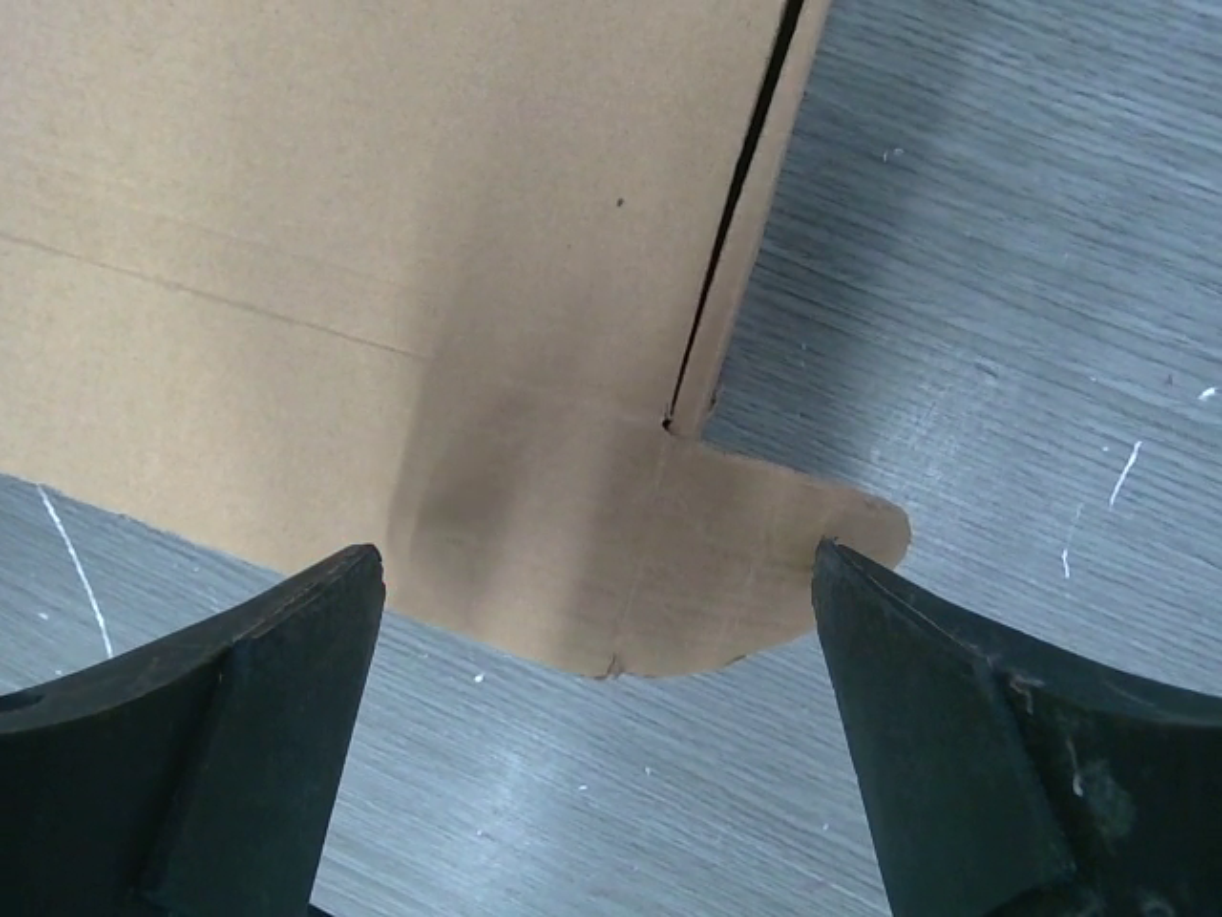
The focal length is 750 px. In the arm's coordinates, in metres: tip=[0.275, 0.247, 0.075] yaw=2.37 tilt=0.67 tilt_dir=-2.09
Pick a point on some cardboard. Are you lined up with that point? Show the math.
Cardboard: pixel (358, 272)
Where the gripper would land if lowered straight down: (592, 553)
Gap right in the image: about -0.045 m
Gap up in the image: about 0.055 m
Image right, in the arm's axes = (cos(yaw), sin(yaw)) = (cos(2.37), sin(2.37)) = (-0.717, 0.697)
Image up, in the arm's axes = (-sin(yaw), cos(yaw)) = (-0.697, -0.717)
Move = gap right * image right + gap up * image up = -0.045 * (-0.717, 0.697) + 0.055 * (-0.697, -0.717) = (-0.006, -0.071) m
Goal = tip + move = (0.275, 0.247) + (-0.006, -0.071) = (0.269, 0.176) m
Distance to move = sqrt((-0.006)^2 + (-0.071)^2) = 0.071 m
Lined up (within 0.02 m)? 0.071 >= 0.02, so no
